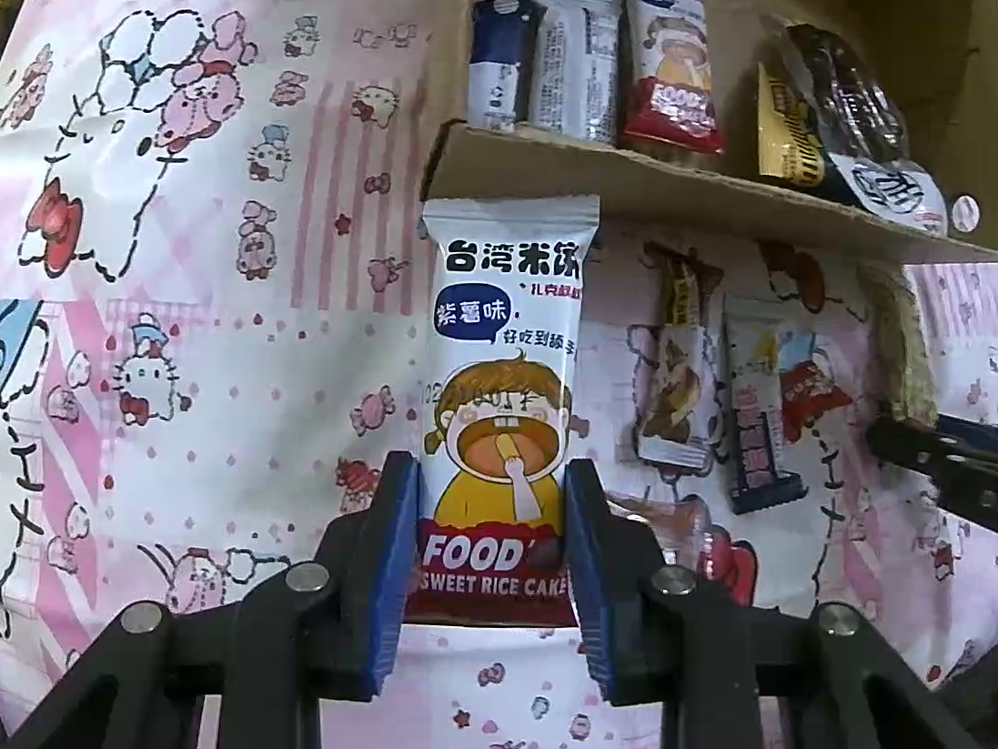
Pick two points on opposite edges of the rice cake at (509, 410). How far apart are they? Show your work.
Physical span ≈ 3.1 cm
Edges: (424, 407), (570, 413)
Span in pixels = sqrt((570 - 424)^2 + (413 - 407)^2) = 146 px
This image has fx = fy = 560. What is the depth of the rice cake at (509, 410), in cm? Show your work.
Distance = focal length * physical span / span in pixels = 560 * 3.1 / 146 = 11.9 cm
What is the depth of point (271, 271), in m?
0.187
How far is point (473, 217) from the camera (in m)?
0.134
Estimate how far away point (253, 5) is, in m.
0.214
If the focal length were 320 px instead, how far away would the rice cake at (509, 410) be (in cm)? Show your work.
Distance = focal length * physical span / span in pixels = 320 * 3.1 / 146 = 6.8 cm
